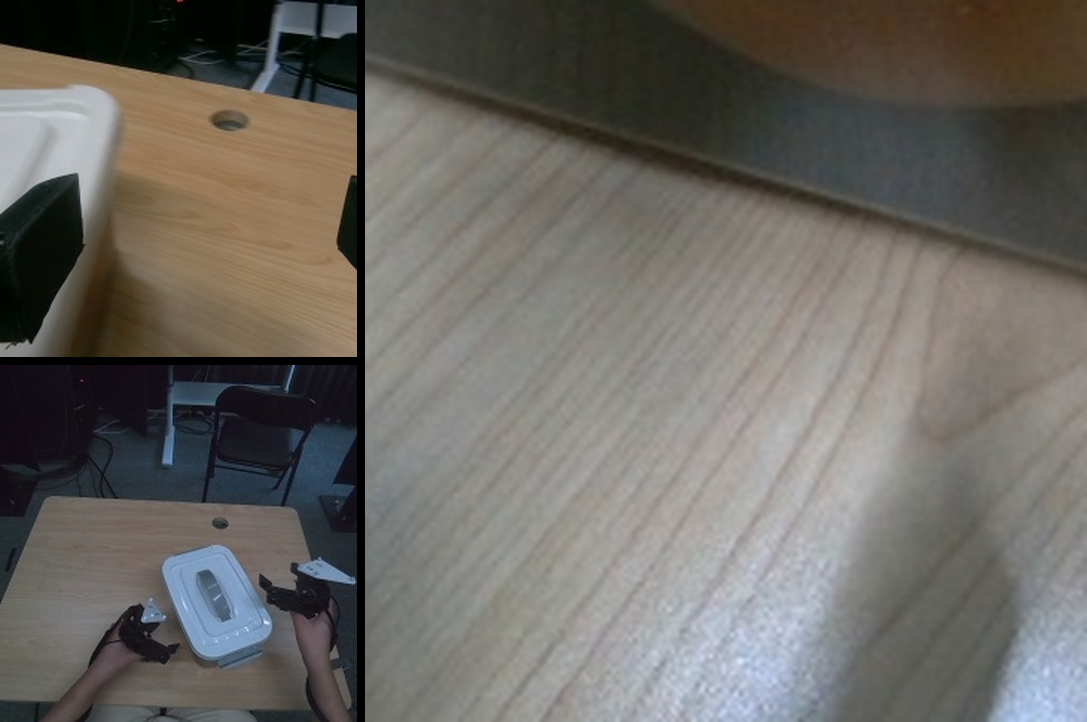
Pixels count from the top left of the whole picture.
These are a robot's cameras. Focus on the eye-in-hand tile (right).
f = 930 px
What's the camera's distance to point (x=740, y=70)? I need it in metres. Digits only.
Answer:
0.095
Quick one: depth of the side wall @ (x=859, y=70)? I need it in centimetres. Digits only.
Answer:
9.0
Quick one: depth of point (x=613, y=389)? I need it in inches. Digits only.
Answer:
4.5
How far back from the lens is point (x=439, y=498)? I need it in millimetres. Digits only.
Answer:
104
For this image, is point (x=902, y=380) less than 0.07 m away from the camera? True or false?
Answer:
False
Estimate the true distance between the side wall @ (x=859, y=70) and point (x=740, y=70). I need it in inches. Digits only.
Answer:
0.5
